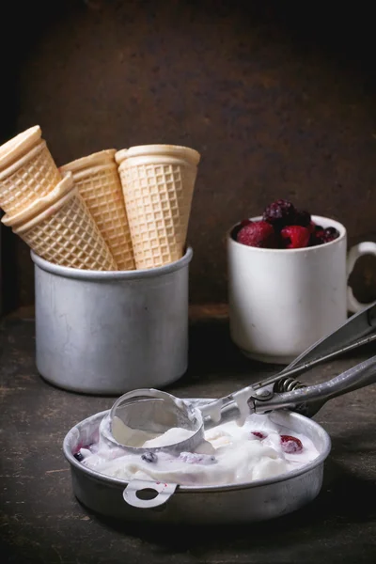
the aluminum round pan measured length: 12 centimetres
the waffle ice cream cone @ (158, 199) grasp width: 4 centimetres
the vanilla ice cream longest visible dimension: 12 centimetres
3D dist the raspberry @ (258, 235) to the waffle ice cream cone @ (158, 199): 8 centimetres
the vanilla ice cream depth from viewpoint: 82 centimetres
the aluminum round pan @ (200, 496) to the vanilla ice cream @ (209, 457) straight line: 4 centimetres
